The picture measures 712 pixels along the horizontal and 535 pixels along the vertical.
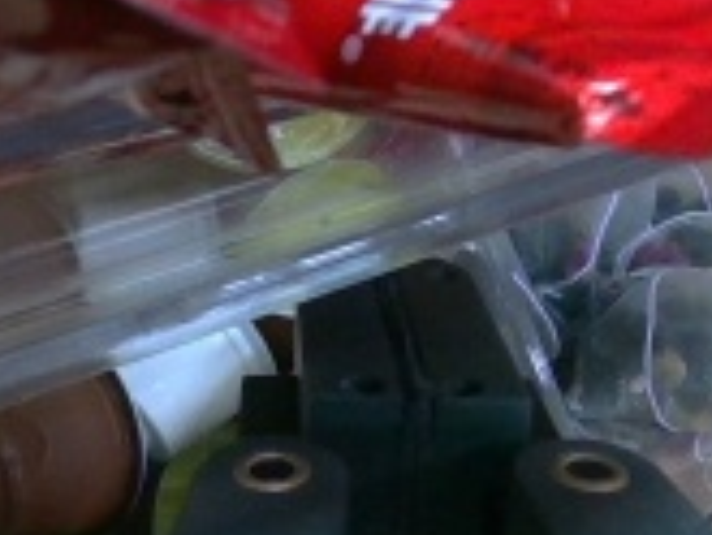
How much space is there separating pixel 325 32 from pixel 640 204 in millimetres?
230

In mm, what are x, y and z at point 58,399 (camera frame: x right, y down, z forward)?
(-57, 25, 175)

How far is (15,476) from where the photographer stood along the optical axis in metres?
0.167

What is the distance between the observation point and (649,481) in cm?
7.7

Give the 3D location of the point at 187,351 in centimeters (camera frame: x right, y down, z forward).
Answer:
(-3.4, 1.7, 18.7)

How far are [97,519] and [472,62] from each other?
159mm

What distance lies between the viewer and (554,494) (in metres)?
0.074

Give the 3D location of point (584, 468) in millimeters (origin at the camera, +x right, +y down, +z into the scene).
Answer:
(20, 17, 80)

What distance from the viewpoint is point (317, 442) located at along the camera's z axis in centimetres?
8.6

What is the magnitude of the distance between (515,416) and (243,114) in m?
0.046

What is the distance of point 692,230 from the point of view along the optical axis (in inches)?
10.54

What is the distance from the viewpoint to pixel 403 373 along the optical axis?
9.1cm

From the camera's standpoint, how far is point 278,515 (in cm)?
7.1

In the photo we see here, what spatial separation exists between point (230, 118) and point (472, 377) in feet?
0.155

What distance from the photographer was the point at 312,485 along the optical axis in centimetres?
7.5

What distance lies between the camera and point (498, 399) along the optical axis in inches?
3.38
